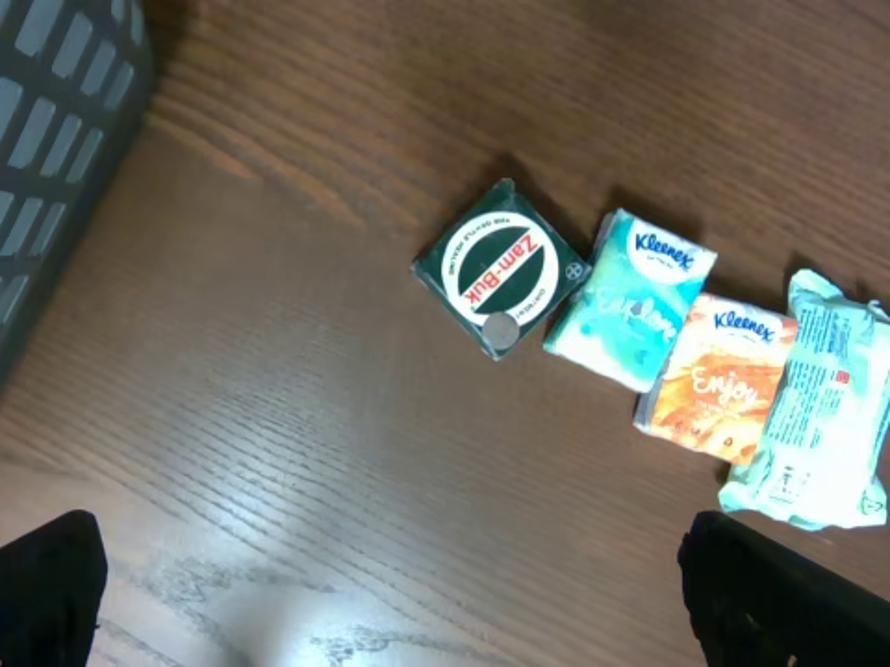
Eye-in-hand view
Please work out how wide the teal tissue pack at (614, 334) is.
4.8 cm

